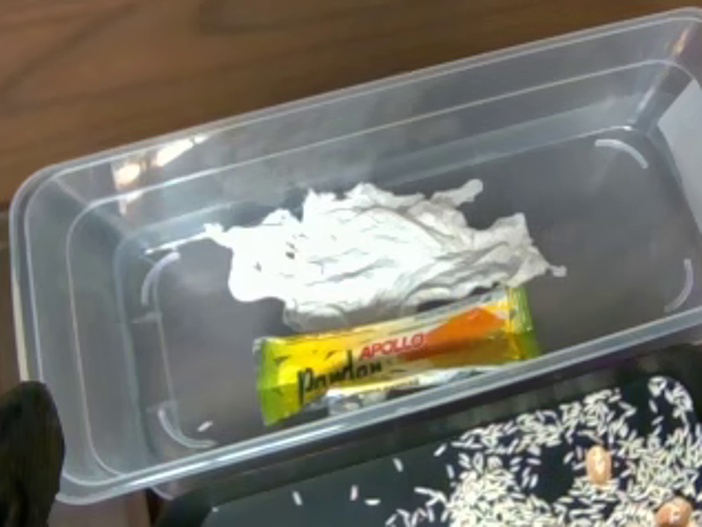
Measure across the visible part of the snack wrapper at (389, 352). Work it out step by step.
True size ≈ 13.5 cm
Edges: (257, 383), (531, 319)
Size in the image = √((531 − 257)² + (383 − 319)²) = 281 px
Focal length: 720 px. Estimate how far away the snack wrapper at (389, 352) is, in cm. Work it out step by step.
Distance from the camera = focal length × true size ÷ size in the image = 720 × 13.5 ÷ 281 = 34.6 cm
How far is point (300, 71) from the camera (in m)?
0.434
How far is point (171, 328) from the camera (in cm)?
36.8
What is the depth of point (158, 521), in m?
0.339
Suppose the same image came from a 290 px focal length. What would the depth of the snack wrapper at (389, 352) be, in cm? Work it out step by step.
Distance from the camera = focal length × true size ÷ size in the image = 290 × 13.5 ÷ 281 = 13.9 cm
